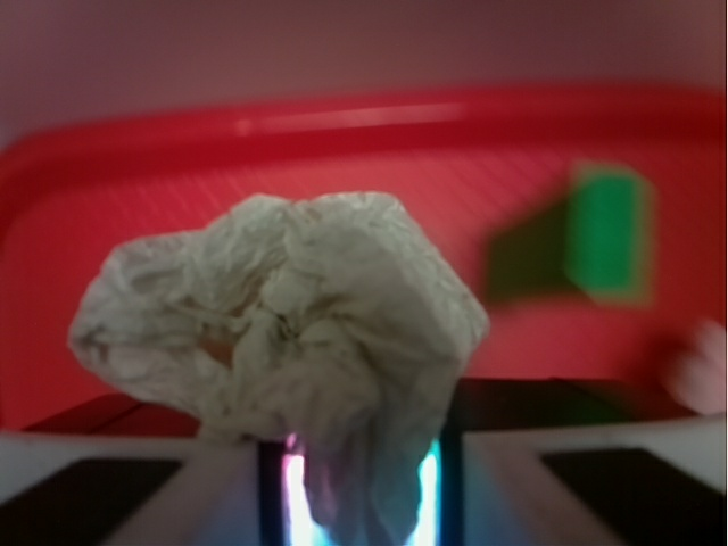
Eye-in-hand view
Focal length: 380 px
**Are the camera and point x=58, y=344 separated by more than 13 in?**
no

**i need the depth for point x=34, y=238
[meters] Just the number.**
0.165

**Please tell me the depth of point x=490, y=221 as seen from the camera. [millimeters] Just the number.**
161

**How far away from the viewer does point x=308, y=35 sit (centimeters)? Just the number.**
15.5

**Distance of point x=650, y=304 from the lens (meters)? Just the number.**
0.158

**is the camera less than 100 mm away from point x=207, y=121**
no

